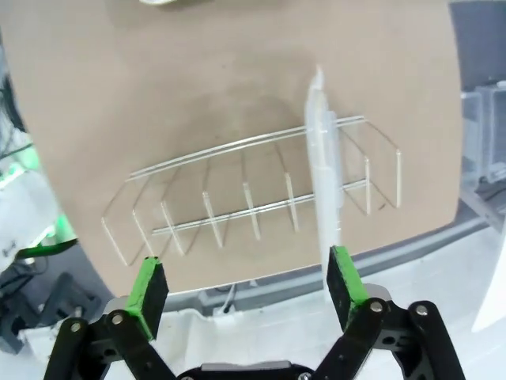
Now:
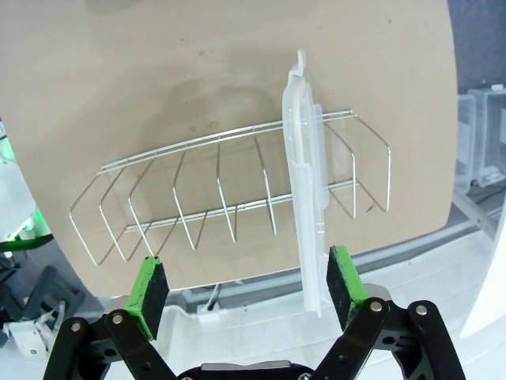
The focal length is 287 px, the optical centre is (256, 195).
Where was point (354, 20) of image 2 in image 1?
[363, 31]
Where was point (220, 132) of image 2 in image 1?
[243, 139]
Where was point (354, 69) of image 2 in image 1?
[364, 77]
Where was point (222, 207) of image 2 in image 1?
[247, 208]
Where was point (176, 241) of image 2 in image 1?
[203, 242]
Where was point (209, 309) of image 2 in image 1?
[224, 311]
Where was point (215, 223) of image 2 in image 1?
[239, 224]
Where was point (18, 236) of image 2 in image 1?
[40, 242]
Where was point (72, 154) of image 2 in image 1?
[100, 162]
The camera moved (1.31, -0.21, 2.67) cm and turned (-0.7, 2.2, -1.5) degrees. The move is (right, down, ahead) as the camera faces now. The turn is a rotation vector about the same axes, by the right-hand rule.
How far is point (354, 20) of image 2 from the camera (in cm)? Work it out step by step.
Same point in image 1: (363, 31)
Lens distortion: too large to triangulate
Depth ≈ 25.6 cm
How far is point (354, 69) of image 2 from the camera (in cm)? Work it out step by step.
Same point in image 1: (364, 77)
Lens distortion: too large to triangulate
Depth ≈ 28.1 cm
